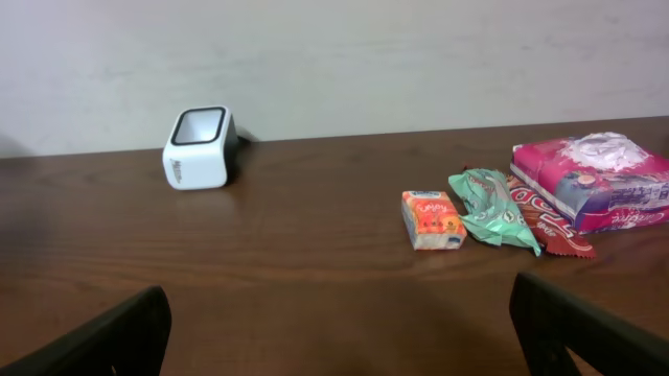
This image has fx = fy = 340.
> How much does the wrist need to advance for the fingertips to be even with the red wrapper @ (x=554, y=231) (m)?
0.207 m.
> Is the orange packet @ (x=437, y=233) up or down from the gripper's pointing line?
Down.
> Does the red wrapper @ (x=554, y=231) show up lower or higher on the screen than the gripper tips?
Higher.
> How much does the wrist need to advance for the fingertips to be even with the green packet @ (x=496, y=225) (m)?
0.216 m.
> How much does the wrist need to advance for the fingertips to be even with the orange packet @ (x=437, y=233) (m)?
0.216 m.
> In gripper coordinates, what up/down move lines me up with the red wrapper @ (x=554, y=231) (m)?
Down 0.103 m.
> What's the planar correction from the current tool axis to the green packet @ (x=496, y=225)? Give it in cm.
Right 16.0 cm, then down 10.1 cm.
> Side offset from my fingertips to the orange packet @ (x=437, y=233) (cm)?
Right 10.4 cm.
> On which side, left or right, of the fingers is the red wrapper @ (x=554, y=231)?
Right.
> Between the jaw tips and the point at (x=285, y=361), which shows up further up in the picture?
The jaw tips.
